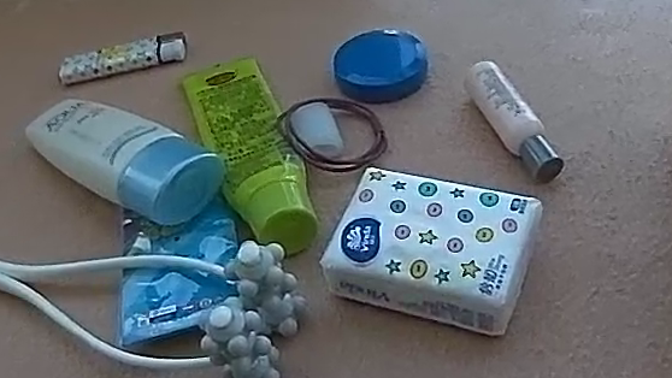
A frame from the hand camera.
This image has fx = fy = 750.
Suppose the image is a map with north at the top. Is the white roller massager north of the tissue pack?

no

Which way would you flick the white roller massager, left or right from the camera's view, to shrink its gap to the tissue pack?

right

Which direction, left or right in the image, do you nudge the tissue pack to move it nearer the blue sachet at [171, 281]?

left

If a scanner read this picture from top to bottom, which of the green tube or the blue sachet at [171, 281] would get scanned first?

the green tube

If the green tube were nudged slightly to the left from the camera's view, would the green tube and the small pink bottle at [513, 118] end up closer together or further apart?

further apart

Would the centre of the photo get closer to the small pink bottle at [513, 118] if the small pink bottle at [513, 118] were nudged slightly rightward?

no

